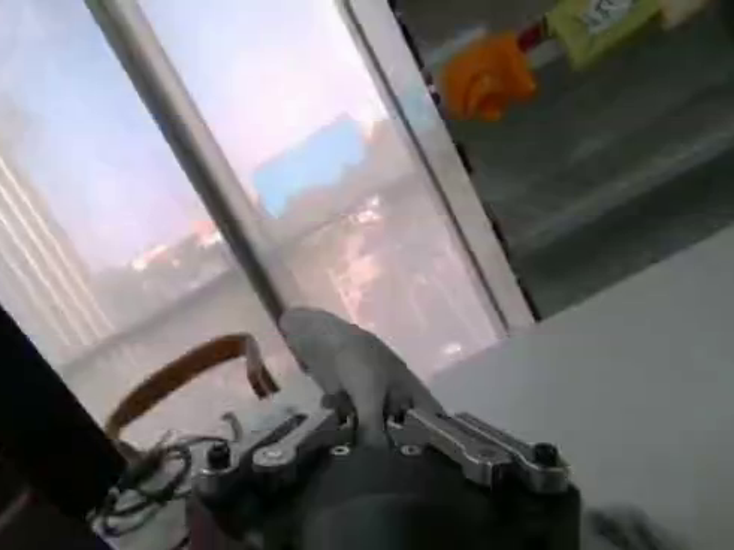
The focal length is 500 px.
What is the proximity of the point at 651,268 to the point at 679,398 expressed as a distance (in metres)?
0.26

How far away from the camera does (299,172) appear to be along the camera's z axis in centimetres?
170.5

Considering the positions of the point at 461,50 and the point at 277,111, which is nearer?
the point at 461,50

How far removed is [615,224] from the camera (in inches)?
59.87

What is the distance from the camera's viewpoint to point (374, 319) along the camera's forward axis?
6.011 ft

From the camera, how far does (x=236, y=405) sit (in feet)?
6.10

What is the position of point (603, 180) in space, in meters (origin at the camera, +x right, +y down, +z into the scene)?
(0.578, -0.233, 1.249)

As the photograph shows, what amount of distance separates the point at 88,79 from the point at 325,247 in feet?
3.24

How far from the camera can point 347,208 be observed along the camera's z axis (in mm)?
1731

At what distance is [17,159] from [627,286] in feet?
6.34

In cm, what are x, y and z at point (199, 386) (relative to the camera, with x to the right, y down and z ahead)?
(-63.3, 42.0, 181.6)

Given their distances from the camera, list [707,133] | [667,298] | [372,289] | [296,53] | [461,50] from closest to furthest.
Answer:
[667,298] < [707,133] < [461,50] < [296,53] < [372,289]

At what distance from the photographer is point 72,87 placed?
5.342ft

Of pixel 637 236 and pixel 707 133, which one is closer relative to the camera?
pixel 707 133

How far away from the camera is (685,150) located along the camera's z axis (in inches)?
45.67

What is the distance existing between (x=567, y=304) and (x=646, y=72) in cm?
70.0

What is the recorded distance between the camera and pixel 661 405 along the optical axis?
16.96 inches

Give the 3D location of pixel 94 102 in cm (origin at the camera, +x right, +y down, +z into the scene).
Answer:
(-94.0, -59.6, 164.4)

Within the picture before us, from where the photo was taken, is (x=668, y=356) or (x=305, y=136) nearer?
(x=668, y=356)

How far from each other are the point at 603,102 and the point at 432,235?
2.107 feet

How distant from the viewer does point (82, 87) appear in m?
1.63

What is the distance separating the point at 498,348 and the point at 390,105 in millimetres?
1182

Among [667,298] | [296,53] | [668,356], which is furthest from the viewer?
[296,53]
